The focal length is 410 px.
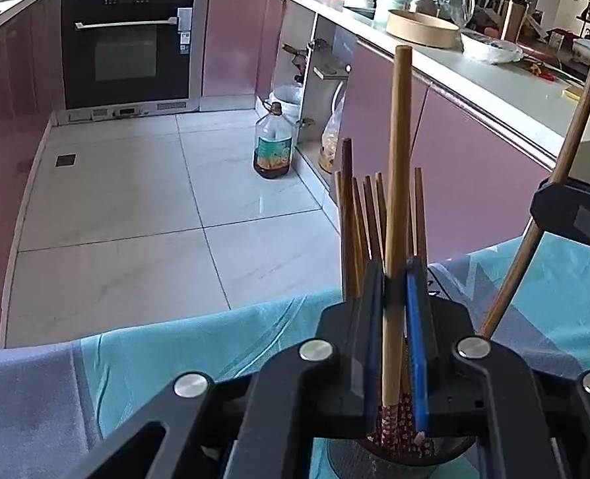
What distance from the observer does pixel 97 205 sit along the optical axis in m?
1.567

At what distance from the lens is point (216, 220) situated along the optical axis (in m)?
1.596

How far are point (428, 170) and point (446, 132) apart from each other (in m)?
0.130

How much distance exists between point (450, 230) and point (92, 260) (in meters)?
1.204

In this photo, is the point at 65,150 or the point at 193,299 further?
the point at 65,150

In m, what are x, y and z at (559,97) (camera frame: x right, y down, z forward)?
(0.655, -0.344, 0.807)

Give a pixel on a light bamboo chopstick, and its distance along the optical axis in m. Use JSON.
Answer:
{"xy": [397, 202], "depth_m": 0.117}

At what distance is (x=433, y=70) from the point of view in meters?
0.896

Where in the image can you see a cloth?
(156, 375)

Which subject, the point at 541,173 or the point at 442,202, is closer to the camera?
the point at 541,173

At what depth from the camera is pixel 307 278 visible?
1414mm

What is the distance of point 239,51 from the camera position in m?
2.149

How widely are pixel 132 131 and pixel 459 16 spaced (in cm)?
172.0

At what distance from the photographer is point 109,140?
6.352ft

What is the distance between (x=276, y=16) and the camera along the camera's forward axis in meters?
1.910

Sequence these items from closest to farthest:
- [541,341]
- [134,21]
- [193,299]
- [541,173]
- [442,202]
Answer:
[541,341], [541,173], [442,202], [193,299], [134,21]

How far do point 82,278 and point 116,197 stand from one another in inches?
18.04

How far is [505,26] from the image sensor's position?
3.292 ft

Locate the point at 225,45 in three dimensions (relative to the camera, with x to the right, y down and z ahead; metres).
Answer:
(-0.438, -1.065, 2.092)
